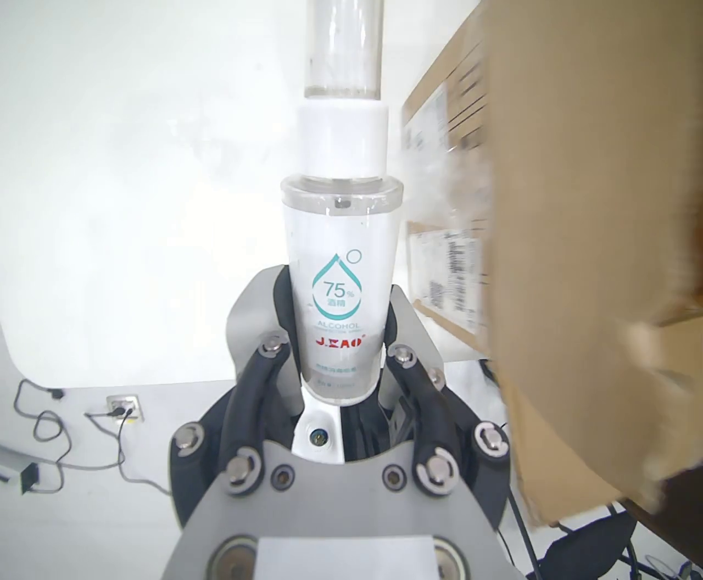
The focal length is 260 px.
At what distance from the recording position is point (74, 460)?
95.1cm

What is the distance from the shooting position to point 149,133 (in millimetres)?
264

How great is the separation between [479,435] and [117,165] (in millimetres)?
384

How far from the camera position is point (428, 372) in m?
0.090

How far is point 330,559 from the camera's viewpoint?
0.149 ft

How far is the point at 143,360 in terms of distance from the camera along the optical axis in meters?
0.318

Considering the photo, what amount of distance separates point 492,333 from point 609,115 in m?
0.129

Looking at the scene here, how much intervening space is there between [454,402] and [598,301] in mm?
74

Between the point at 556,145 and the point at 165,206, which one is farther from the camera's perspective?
the point at 165,206

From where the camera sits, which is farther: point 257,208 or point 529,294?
point 257,208

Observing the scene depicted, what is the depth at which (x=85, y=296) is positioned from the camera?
29.2cm

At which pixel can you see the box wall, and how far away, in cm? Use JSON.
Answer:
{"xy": [576, 219], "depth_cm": 10.3}

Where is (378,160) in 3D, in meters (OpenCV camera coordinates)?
(0.011, -0.040, 0.080)

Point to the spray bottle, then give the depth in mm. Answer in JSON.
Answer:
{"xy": [341, 258], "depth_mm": 86}

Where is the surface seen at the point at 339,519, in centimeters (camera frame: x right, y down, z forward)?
(0.0, 4.7, 5.2)

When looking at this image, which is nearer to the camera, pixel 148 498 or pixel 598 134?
pixel 598 134

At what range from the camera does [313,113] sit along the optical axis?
0.236 feet

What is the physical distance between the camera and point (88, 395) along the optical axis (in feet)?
3.005
